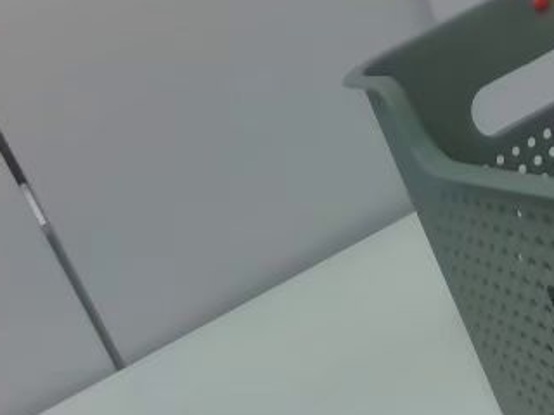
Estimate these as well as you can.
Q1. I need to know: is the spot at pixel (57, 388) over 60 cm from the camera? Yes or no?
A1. yes

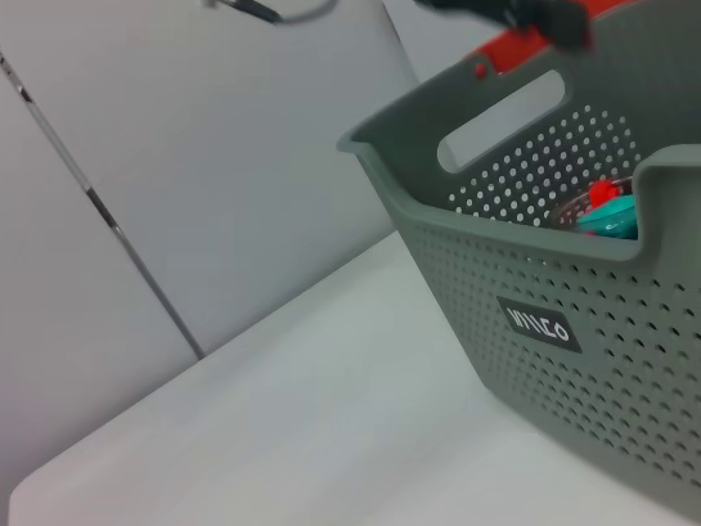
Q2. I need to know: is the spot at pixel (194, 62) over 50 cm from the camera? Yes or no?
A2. yes

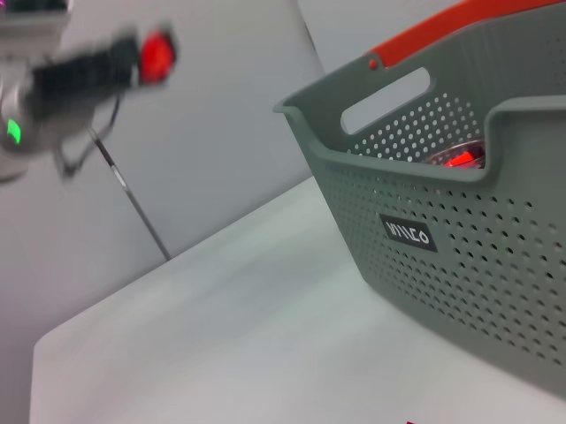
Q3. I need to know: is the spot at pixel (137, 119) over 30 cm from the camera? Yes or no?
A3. yes

